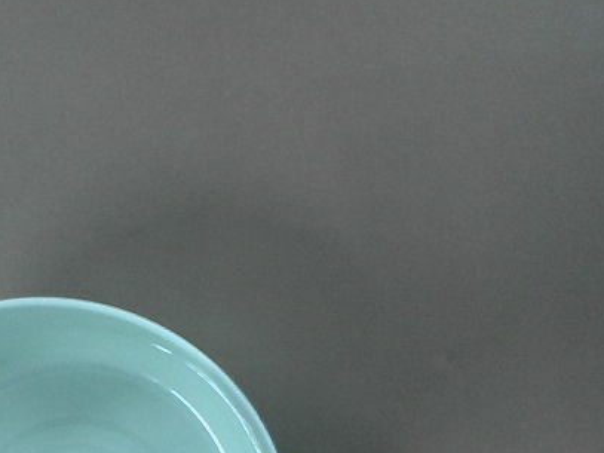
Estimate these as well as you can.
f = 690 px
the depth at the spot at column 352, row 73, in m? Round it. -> About 0.19 metres.
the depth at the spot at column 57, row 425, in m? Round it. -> About 0.17 metres.
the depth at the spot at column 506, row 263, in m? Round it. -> About 0.19 metres.
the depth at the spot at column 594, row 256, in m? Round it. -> About 0.19 metres.
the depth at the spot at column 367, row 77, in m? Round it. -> About 0.19 metres.
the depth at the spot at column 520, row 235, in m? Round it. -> About 0.19 metres.
